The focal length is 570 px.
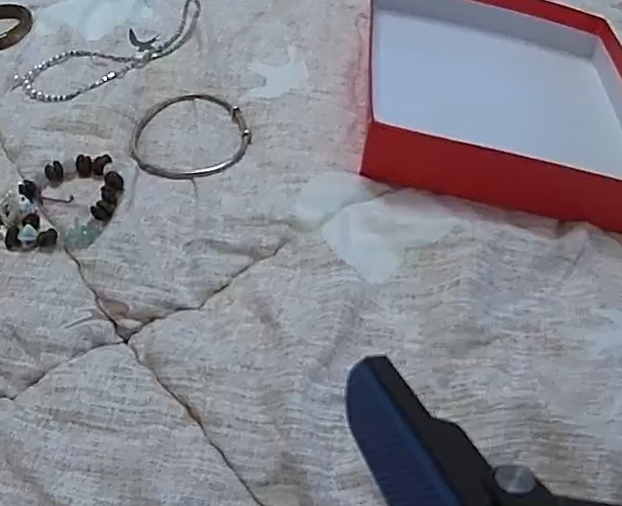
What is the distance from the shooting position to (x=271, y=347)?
0.232 m

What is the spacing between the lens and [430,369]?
23.3cm

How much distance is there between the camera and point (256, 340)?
0.771ft

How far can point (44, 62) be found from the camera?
344 millimetres

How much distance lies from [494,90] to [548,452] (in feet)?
0.827

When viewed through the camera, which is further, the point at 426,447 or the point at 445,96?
the point at 445,96

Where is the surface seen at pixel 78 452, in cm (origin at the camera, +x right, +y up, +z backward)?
(-8.6, -8.0, -20.0)

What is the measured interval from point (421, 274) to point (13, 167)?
0.749ft

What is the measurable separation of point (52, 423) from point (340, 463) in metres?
0.115

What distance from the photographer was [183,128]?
1.041 ft

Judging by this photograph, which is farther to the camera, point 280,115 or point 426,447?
point 280,115

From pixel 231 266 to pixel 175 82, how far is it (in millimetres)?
146

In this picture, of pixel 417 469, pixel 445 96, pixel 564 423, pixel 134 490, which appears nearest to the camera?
pixel 417 469

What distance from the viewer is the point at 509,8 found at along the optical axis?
0.406 meters

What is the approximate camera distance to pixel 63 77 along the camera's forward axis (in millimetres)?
337

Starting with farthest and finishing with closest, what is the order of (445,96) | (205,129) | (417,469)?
(445,96), (205,129), (417,469)

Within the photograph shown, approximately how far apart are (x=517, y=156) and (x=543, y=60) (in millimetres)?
190

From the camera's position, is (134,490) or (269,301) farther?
(269,301)

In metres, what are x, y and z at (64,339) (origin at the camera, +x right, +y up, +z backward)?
(-0.107, -0.040, -0.233)

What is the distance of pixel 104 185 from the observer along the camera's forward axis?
0.914ft

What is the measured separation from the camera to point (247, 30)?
15.19 inches

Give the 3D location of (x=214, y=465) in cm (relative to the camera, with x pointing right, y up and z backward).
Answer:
(-3.2, -8.0, -20.2)

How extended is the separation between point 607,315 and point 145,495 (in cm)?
22.5
